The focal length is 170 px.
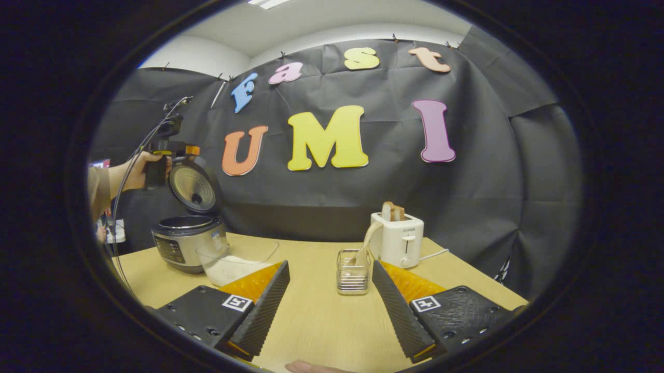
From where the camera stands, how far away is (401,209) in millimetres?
500

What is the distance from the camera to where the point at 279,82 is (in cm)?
71.4

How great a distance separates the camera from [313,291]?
0.344 m

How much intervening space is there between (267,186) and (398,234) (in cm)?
59.1

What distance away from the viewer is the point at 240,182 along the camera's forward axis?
2.495 feet

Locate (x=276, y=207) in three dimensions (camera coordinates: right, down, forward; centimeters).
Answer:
(-23.4, 2.6, 73.8)

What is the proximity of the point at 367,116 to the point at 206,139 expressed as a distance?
37.31 inches

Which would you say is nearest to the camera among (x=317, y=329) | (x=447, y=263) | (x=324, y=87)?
(x=317, y=329)

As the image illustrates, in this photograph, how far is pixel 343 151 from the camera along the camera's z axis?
26.15 inches

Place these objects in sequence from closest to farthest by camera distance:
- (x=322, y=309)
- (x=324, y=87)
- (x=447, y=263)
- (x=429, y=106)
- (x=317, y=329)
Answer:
(x=317, y=329)
(x=322, y=309)
(x=447, y=263)
(x=429, y=106)
(x=324, y=87)

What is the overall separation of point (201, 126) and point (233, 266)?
1.110 m

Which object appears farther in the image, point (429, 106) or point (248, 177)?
point (248, 177)

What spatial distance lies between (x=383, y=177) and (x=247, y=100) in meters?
0.897

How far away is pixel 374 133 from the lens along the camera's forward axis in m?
0.630

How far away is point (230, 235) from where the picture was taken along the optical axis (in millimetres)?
744

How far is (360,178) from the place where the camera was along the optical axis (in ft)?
2.146

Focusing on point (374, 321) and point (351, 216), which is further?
point (351, 216)

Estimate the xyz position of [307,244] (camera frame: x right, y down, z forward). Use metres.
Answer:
(-0.091, 0.200, 0.694)

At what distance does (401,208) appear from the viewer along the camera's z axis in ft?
1.654

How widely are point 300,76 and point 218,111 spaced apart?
0.578 m

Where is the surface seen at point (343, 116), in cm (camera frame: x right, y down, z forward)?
(6.2, -41.8, 65.3)

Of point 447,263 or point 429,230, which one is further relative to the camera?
point 429,230

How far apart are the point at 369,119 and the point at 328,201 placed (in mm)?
431
